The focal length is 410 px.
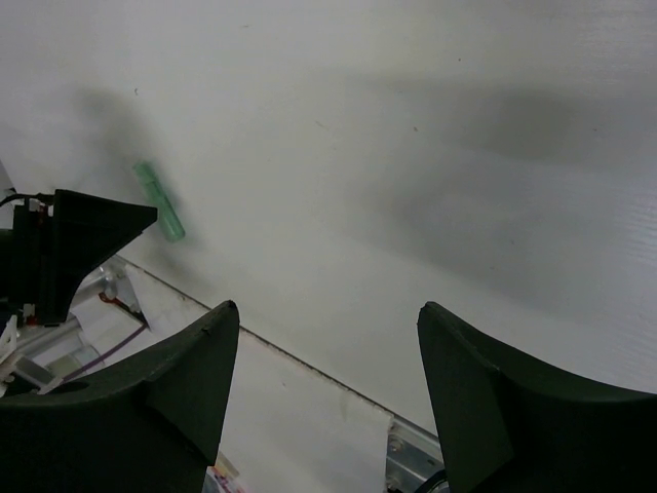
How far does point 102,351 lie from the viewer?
865 millimetres

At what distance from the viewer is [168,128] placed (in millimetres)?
343

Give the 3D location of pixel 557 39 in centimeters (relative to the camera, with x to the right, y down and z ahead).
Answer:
(8.7, -8.3, 15.6)

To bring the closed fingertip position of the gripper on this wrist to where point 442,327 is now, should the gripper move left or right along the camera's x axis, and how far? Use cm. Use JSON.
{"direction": "right", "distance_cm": 3.4}

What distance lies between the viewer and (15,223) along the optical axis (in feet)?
0.954

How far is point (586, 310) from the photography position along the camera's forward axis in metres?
0.199

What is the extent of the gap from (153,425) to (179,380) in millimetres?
13

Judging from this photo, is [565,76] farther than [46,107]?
No

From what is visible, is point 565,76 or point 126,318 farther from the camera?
point 126,318

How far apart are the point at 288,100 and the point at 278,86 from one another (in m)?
0.011

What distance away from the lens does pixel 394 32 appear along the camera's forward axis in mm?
193

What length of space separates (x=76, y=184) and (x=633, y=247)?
60.4cm

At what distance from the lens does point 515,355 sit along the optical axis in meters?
0.093

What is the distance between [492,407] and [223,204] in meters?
0.302

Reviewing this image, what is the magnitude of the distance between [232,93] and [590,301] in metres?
0.251

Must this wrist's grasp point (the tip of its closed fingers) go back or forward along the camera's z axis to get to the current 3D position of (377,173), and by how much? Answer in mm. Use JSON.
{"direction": "forward", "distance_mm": 87}

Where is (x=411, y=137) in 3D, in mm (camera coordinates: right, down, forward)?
(40, -60, 213)

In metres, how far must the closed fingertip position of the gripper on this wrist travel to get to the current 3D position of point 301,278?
0.181

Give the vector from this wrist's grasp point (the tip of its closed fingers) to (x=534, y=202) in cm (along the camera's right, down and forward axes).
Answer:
(9.7, -4.5, 4.2)

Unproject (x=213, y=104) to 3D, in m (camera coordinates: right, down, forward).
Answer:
(-0.090, -0.108, 0.294)

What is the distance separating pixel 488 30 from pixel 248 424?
0.533 m

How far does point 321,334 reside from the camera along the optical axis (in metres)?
0.348

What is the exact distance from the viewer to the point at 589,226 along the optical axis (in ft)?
0.592

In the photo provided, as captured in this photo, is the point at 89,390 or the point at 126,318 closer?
the point at 89,390

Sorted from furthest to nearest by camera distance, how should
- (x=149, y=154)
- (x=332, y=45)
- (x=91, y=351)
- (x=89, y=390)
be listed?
(x=91, y=351) → (x=149, y=154) → (x=332, y=45) → (x=89, y=390)

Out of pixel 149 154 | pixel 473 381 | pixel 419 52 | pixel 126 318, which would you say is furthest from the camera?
pixel 126 318

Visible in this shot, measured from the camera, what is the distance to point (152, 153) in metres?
0.378
